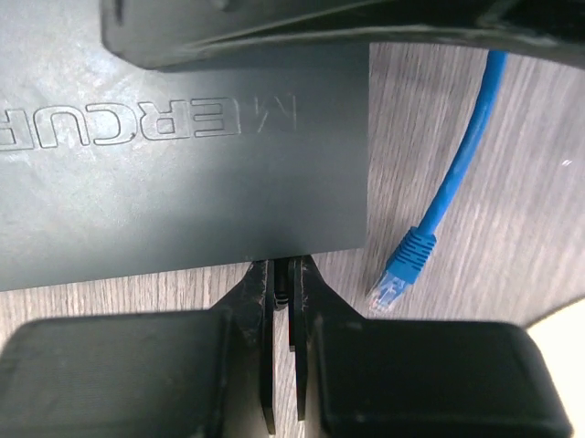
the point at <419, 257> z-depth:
6.0in
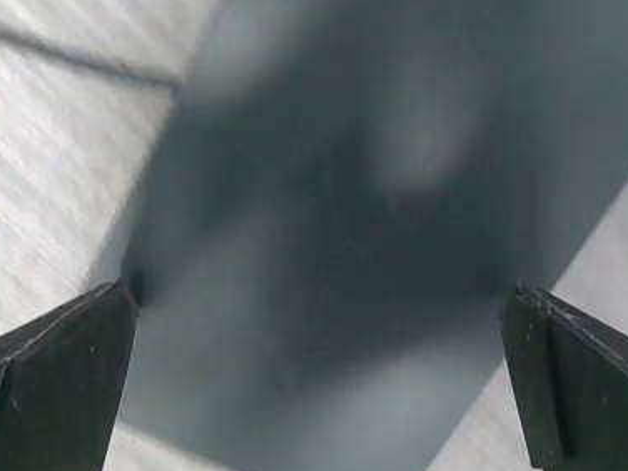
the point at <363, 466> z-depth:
7.6in
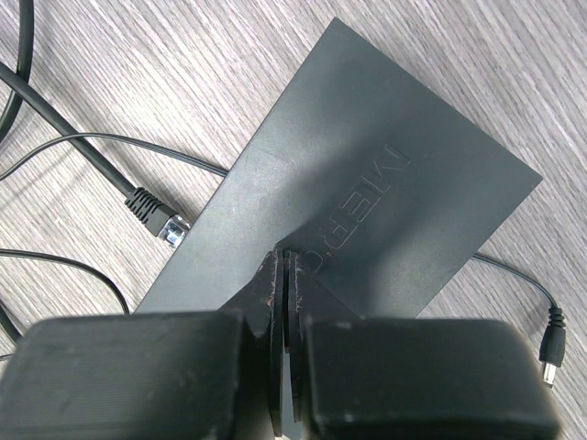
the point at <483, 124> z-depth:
6.2in
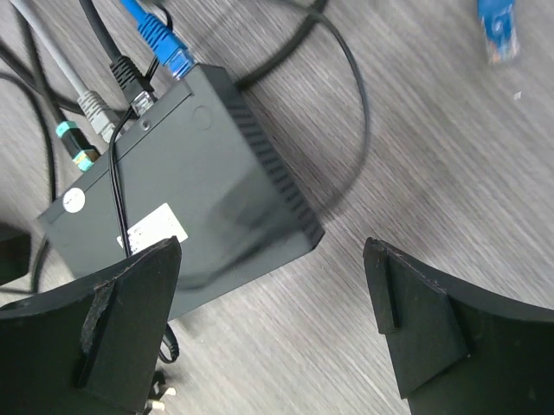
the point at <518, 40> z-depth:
6.1in
